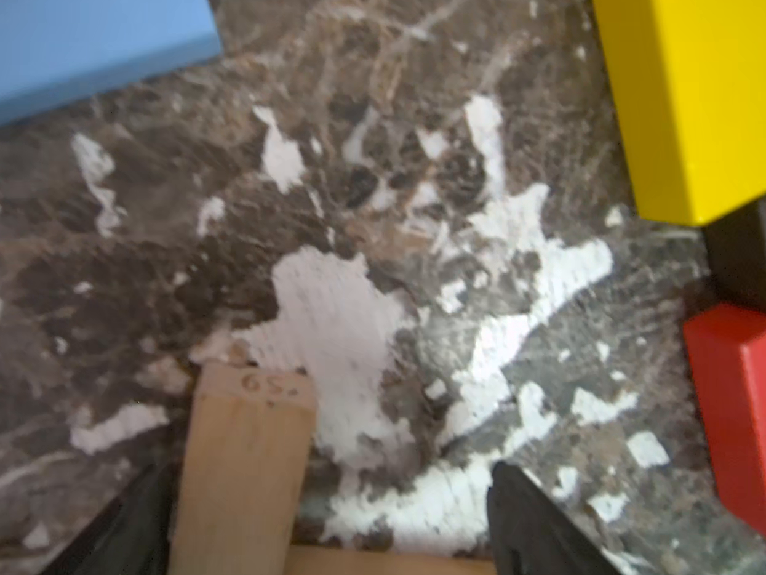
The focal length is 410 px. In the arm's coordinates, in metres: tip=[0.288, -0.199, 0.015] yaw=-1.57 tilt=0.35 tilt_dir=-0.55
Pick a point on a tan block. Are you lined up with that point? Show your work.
Tan block: pixel (241, 492)
Where the gripper would land: (326, 464)
Offset right in the image ≈ -0.020 m
Offset up in the image ≈ 0.008 m (as if seen from straight overhead; perspective puts the point's pixel below the landing spot)
Image right, in the arm's axes = (cos(yaw), sin(yaw)) = (cos(-1.57), sin(-1.57)) = (0.001, -1.000)
Image up, in the arm's axes = (-sin(yaw), cos(yaw)) = (1.000, 0.001)
Move = offset right × image right + offset up × image up = -0.020 × (0.001, -1.000) + 0.008 × (1.000, 0.001) = (0.008, 0.020) m
New position = tip + move = (0.288, -0.199) + (0.008, 0.020) = (0.296, -0.179) m
Distance to move = √(0.008² + 0.020²) = 0.022 m
Lined up (within 0.02 m)? 0.022 ≥ 0.02, so no
